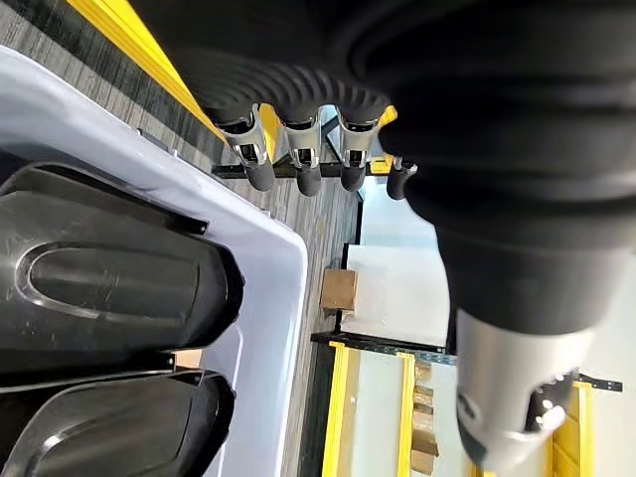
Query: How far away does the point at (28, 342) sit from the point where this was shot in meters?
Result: 0.222 m
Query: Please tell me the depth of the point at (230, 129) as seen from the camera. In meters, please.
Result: 0.125 m
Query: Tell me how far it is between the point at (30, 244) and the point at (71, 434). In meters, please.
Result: 0.156 m
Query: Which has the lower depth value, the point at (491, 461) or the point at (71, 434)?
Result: the point at (491, 461)
